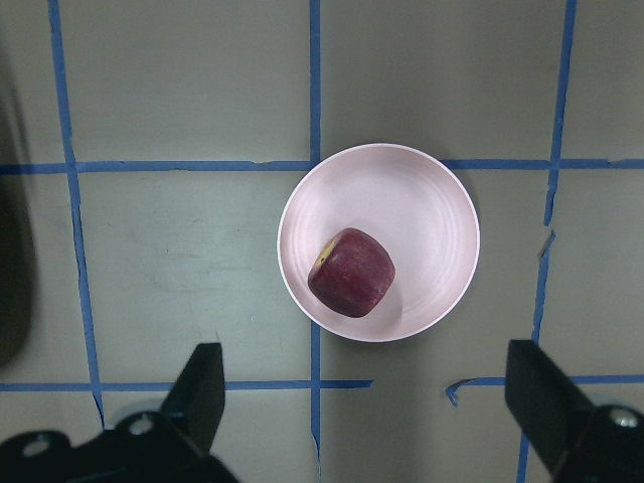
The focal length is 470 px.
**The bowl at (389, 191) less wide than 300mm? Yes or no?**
yes

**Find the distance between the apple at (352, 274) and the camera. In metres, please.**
0.407m

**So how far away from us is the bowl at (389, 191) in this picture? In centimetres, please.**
46.8cm

